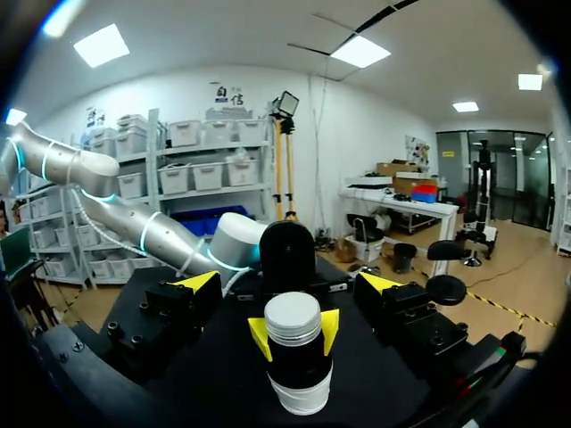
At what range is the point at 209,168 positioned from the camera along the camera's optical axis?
4.877 feet

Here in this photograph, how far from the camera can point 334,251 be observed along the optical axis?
2374 mm

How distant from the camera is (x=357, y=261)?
79.05 inches

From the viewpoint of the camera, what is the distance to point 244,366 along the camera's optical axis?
0.213 m

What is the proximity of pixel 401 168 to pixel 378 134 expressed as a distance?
2.312 ft

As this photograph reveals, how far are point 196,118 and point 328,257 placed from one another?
7.667 ft

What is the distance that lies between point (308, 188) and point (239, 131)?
116.8 cm

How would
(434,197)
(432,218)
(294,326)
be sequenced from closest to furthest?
(294,326) < (434,197) < (432,218)

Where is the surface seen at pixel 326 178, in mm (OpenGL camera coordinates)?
(502, 458, -2521)

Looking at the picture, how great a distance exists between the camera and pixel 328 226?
2674 millimetres

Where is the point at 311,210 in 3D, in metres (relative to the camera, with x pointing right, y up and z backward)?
(0.287, 0.018, -2.509)

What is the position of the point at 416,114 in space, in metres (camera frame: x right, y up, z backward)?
(2.922, 2.267, -3.206)

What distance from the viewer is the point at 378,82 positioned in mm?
2269

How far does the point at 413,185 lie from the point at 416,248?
1.182 metres

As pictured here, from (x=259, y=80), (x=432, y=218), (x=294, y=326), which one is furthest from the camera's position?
(x=432, y=218)

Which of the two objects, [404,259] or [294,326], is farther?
[404,259]

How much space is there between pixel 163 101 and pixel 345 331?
262.3 cm

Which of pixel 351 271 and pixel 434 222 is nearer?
pixel 351 271

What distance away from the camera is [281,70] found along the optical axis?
2.055m

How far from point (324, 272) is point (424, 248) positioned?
7.473 feet

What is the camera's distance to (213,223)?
1654 millimetres

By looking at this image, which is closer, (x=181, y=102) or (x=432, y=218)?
(x=181, y=102)

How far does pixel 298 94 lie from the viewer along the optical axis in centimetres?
219.5
